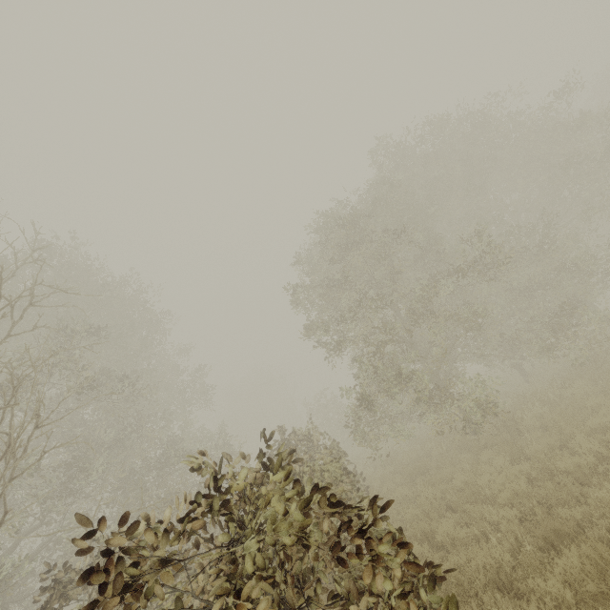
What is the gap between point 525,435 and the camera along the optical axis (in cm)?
897

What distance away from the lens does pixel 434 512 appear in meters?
7.45

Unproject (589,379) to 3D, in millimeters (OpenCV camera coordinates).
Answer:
(9620, 2530, 10312)

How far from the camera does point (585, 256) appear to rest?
1247 cm

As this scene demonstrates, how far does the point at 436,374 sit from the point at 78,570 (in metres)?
12.7

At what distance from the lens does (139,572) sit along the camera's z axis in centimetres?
261

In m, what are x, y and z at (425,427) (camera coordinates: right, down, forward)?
(6.68, 6.78, 16.89)

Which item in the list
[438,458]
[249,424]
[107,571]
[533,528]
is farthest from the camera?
[249,424]

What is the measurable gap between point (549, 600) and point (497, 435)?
7520mm

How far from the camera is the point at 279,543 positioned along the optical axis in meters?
3.48

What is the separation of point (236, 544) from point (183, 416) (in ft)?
72.0

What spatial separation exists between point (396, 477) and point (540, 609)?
764cm

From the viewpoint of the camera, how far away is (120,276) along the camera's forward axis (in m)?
18.5

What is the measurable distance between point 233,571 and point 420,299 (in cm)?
1011

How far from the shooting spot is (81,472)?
12.3m

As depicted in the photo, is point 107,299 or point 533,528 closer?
point 533,528

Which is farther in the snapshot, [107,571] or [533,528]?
[533,528]

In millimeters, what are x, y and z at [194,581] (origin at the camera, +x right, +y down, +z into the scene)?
(-1268, 3190, 3514)

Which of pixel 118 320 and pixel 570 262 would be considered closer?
pixel 570 262

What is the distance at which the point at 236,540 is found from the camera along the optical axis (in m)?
2.93

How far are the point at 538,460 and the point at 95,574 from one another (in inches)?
371

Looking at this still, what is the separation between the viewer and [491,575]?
4660mm

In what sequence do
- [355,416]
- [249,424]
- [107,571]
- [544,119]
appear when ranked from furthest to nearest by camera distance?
[249,424] > [544,119] > [355,416] > [107,571]
